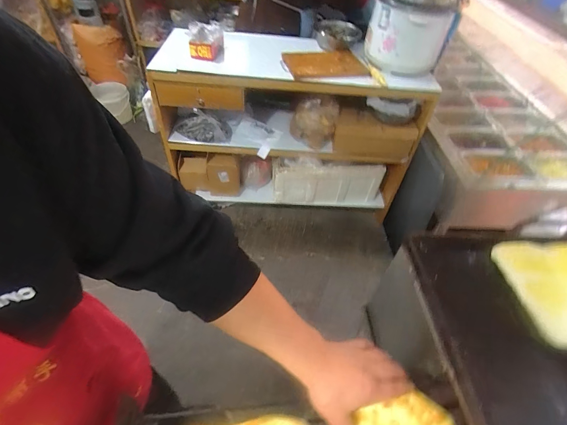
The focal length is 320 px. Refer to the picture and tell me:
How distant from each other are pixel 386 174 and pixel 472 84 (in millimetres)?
728

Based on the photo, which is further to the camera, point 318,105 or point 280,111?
point 280,111

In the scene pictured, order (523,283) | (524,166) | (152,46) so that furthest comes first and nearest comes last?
(152,46)
(524,166)
(523,283)

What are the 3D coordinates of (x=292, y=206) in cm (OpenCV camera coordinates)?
(5.2, -3.6, 184.0)

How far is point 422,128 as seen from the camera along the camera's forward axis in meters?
1.317

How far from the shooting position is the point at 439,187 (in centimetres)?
151.2

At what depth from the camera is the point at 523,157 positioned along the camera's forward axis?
1.217m

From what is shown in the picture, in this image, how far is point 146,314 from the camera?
1347mm

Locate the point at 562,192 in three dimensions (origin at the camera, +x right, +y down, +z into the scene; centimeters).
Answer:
(98.5, -7.1, 111.7)

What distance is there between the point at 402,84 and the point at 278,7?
2.124 ft

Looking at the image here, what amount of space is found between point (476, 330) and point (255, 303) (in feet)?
1.023

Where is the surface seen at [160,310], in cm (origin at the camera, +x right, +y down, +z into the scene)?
(-54.8, 43.5, 140.6)

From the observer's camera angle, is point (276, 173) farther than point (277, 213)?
No

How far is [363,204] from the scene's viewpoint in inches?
63.65

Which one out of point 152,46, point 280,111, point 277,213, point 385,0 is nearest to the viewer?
point 385,0

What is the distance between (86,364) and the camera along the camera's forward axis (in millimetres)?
395

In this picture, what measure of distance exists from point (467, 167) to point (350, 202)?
55.1 centimetres

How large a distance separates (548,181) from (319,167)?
2.850 ft

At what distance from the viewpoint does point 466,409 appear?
1.237ft

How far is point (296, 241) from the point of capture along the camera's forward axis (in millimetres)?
1613

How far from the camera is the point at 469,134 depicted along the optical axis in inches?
55.48

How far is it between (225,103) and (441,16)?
2.675ft

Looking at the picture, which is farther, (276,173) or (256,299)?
(276,173)
